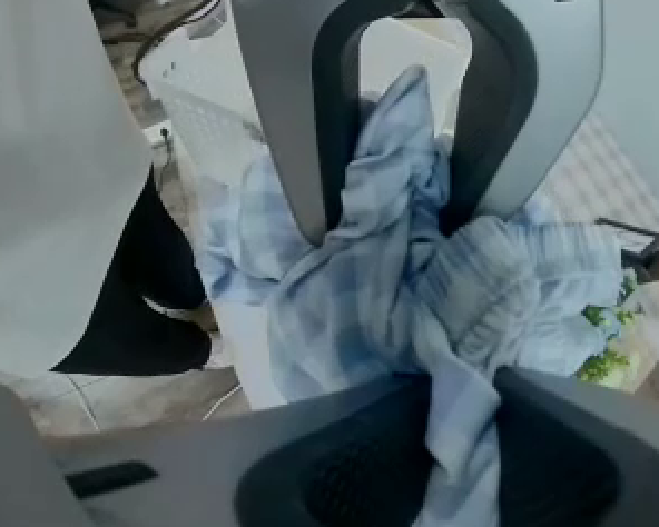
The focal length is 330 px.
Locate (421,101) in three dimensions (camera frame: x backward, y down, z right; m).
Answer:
(-0.097, -0.052, 0.027)

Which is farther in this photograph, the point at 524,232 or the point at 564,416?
the point at 524,232

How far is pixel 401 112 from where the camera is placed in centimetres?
9.7

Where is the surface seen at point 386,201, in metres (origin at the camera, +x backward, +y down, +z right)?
(-0.102, -0.019, 0.017)

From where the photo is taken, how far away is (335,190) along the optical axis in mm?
109

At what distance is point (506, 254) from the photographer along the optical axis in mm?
96

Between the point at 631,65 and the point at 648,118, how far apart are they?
0.779ft

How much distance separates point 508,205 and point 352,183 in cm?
5.2

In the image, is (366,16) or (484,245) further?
(484,245)

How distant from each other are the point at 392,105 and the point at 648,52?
143.5 cm

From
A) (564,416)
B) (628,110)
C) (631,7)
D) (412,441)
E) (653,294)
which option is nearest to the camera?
(564,416)

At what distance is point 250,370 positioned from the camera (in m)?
0.430

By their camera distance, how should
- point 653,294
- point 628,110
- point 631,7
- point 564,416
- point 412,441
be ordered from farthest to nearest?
point 628,110 → point 631,7 → point 653,294 → point 412,441 → point 564,416

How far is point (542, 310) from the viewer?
0.101 m

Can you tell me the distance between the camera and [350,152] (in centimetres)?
10.4

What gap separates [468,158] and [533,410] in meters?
0.079

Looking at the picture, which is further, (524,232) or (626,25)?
(626,25)

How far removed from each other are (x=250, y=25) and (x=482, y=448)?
5.18 inches

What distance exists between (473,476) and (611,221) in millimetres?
652

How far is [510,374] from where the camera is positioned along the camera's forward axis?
93 millimetres

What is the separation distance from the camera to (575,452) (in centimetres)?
5.6

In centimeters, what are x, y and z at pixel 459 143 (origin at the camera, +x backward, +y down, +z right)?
(-10.5, -4.2, 4.3)

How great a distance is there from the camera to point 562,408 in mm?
68
